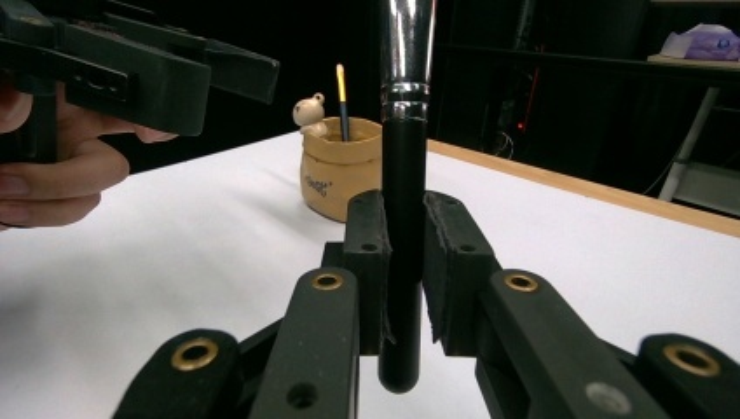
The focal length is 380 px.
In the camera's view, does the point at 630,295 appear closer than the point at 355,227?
No

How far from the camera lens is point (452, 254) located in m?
0.07

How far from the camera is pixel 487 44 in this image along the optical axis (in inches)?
58.87

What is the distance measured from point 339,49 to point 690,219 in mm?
1179

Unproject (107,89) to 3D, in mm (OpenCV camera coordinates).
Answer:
(-78, -36, 113)

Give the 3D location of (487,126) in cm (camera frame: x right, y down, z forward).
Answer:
(56.6, -39.8, 179.2)

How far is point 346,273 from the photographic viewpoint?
0.239 feet

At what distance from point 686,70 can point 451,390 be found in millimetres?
1028

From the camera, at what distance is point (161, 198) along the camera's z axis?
38.1 cm

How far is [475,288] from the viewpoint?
0.247 ft

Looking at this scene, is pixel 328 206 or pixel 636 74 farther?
pixel 636 74

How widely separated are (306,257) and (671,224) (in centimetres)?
32.9

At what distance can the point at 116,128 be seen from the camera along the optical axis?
0.21m

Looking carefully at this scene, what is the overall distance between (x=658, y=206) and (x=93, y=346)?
522mm

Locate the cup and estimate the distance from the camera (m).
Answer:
(339, 170), 0.320 m

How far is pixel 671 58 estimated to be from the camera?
3.170ft

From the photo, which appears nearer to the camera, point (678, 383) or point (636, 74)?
point (678, 383)

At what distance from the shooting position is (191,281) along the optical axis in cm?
27.0
